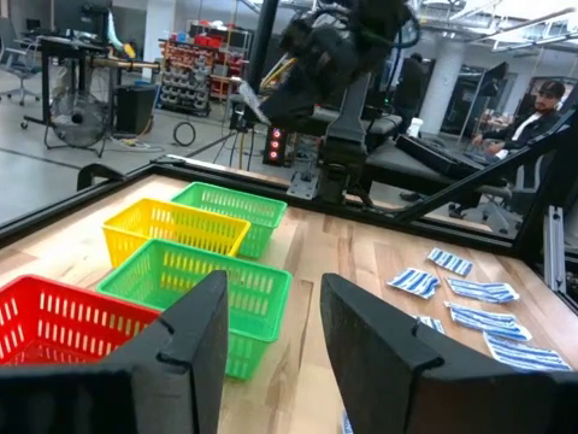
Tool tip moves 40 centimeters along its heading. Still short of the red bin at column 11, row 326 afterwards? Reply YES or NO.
NO
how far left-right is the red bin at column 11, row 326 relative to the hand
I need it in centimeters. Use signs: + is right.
-19.6
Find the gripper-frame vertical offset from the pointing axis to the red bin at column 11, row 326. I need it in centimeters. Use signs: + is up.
-13.0
